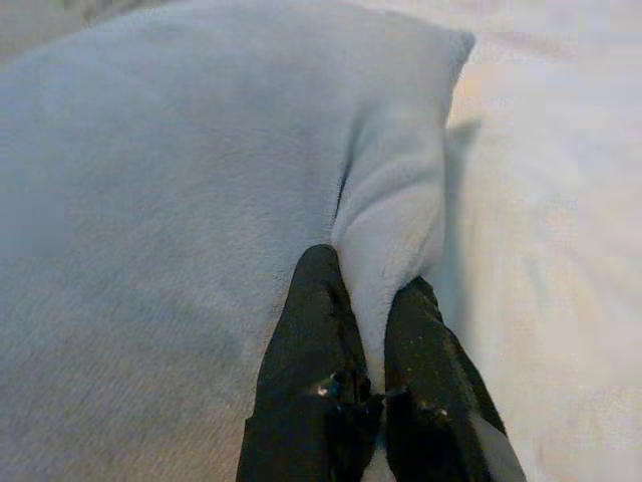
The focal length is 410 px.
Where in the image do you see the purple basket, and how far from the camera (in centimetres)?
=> no purple basket visible
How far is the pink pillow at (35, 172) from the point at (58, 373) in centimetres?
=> pink pillow not found
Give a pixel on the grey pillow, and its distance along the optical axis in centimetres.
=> (151, 201), 10.3cm
